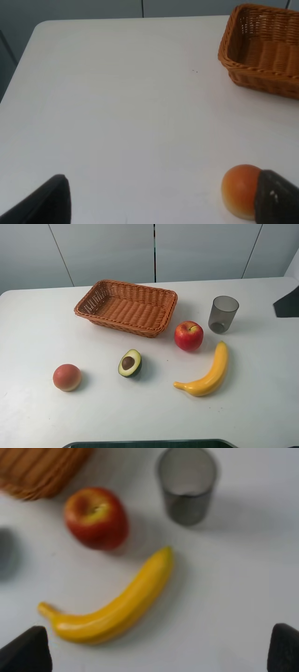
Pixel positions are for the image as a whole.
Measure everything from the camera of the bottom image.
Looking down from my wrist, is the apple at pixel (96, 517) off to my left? Yes
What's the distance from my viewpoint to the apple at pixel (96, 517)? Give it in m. 0.333
